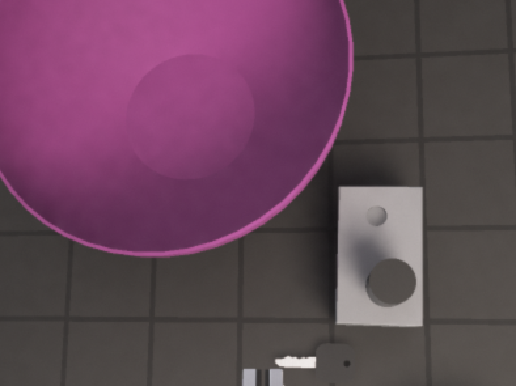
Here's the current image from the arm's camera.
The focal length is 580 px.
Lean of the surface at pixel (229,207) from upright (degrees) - 49 deg
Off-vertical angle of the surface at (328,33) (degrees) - 27 deg
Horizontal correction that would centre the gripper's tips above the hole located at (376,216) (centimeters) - 9.4 cm
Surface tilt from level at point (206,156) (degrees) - 0 deg
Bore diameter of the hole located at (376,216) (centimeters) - 1.2 cm
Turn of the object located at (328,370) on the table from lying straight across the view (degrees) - 2 deg
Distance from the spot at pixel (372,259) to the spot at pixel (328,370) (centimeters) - 7.5 cm
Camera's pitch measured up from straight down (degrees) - 16 deg
